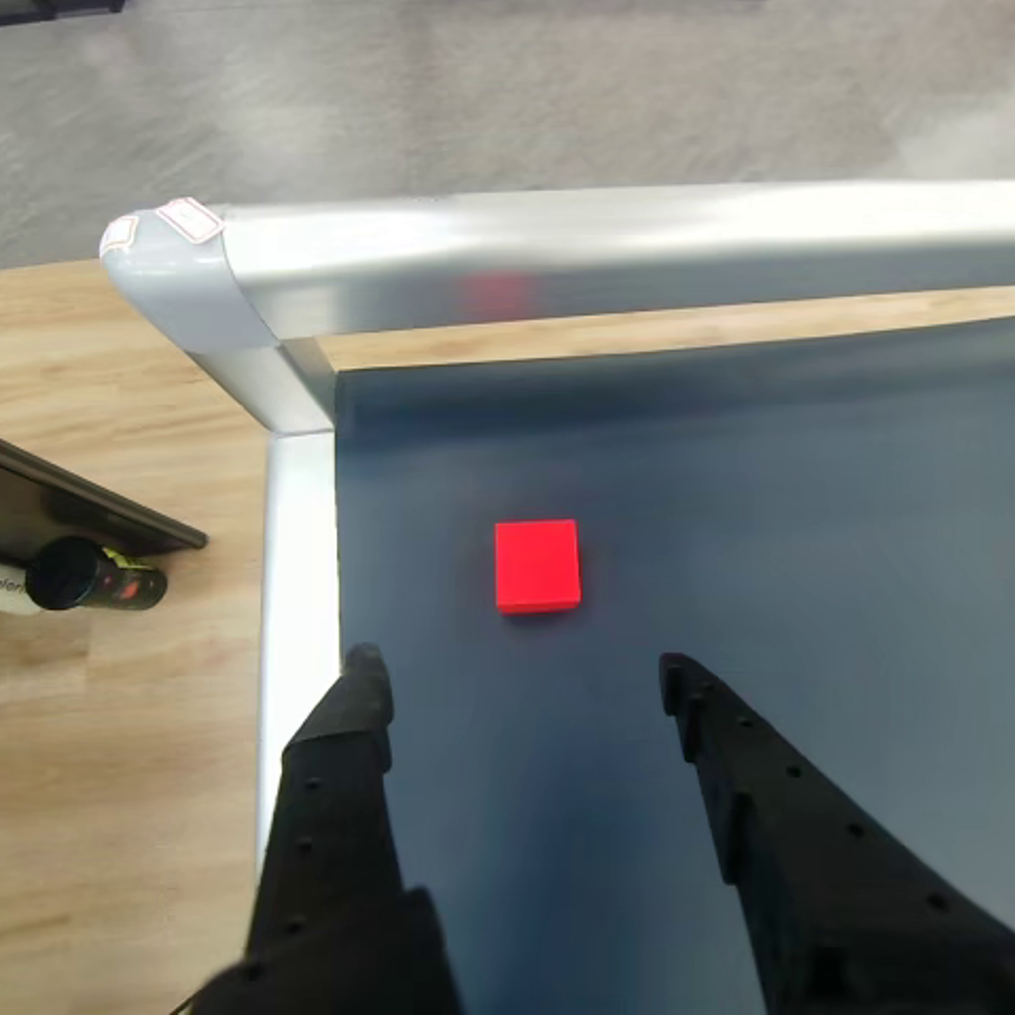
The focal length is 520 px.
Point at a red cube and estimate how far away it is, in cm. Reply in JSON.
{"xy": [537, 566], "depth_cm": 18.9}
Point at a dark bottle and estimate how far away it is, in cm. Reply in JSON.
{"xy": [85, 577], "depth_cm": 76.3}
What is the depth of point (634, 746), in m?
0.202
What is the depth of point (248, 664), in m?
0.906
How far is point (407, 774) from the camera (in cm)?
19.2
